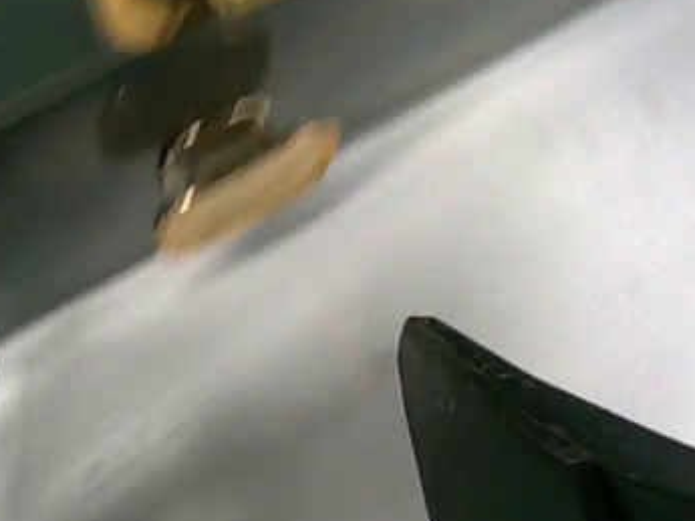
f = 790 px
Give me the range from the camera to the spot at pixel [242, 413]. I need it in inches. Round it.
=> 7 inches or so.
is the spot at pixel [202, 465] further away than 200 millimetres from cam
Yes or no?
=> No
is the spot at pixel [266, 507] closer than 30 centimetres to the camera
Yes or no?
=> Yes
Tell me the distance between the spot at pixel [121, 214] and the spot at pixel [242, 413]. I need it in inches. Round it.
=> I get 2 inches.
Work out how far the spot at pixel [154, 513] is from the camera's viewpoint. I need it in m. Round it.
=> About 0.16 metres from the camera.
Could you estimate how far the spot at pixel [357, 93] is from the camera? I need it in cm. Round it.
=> Close to 17 centimetres.
